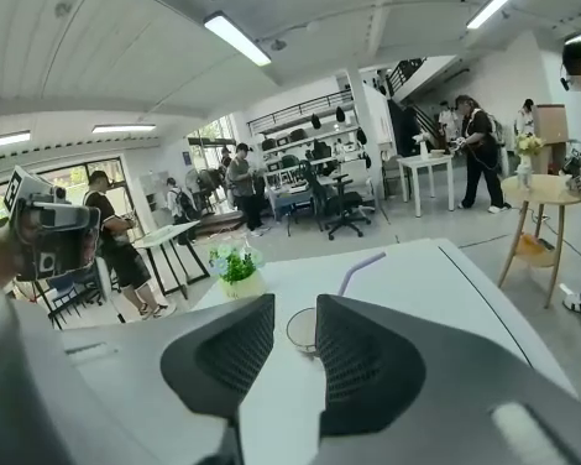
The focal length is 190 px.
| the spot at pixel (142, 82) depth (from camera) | 1.74 metres |
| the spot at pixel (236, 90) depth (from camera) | 3.06 metres |
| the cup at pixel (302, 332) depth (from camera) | 0.30 metres |
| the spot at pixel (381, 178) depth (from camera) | 3.08 metres |
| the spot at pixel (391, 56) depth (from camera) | 2.26 metres |
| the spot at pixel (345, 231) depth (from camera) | 2.48 metres |
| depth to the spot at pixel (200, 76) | 2.15 metres |
